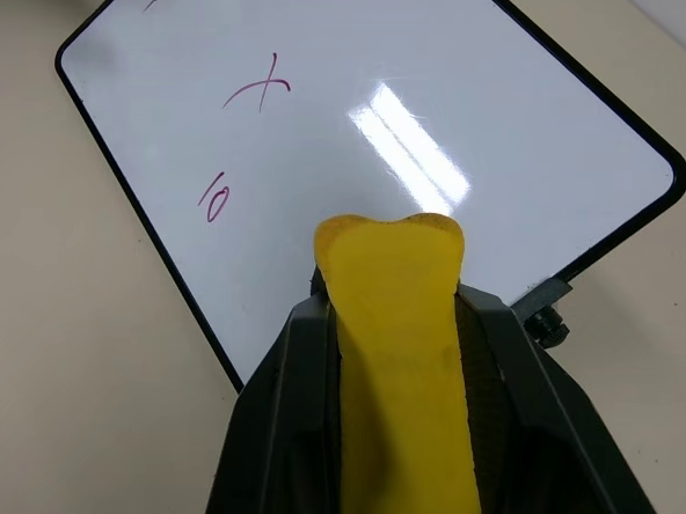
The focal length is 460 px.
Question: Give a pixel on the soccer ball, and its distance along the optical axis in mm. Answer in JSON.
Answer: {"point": null, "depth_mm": null}

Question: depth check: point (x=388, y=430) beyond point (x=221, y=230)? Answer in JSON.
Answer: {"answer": false}

